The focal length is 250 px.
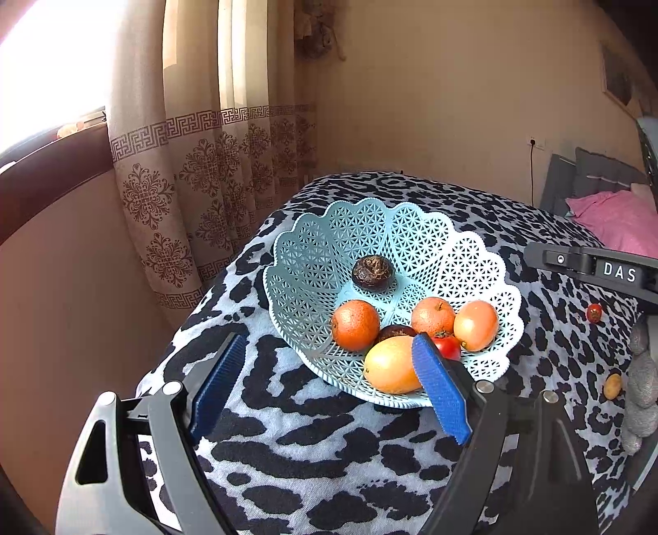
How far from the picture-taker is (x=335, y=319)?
0.602ft

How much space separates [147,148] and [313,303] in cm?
44.9

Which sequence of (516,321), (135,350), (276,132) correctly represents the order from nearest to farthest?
1. (516,321)
2. (135,350)
3. (276,132)

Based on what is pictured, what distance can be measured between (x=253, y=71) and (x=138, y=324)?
0.91 m

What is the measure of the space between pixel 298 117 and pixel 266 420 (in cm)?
158.6

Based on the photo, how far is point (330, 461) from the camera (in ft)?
0.39

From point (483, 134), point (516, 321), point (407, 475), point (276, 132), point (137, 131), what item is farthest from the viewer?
point (483, 134)

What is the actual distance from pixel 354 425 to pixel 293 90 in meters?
1.36

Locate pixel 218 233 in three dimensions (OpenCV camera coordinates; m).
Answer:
(-0.285, -0.096, 0.624)

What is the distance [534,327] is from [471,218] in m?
0.23

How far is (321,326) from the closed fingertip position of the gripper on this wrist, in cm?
7.4

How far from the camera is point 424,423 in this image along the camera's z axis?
14.2 centimetres

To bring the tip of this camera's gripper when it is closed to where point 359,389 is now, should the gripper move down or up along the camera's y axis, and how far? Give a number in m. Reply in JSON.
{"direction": "down", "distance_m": 0.036}

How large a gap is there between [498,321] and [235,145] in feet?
2.58

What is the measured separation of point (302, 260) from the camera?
23.1 cm

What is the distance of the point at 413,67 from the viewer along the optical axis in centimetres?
111.8

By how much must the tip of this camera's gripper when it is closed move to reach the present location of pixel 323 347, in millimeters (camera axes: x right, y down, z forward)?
(-2, 21, 49)

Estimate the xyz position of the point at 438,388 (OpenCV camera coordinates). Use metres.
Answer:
(0.040, 0.043, 0.078)

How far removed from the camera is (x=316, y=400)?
156mm

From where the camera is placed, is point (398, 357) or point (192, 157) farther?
point (192, 157)

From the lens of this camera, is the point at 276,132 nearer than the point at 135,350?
No

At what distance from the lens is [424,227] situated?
0.869 ft

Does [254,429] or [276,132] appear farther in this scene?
[276,132]

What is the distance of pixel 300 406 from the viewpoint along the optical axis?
0.15m

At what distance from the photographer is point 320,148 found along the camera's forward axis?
61.59 inches

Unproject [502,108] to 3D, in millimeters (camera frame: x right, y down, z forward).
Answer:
(1132, -1045, 1084)

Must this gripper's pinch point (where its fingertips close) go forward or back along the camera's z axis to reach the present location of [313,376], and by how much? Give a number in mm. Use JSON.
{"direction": "forward", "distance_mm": 40}
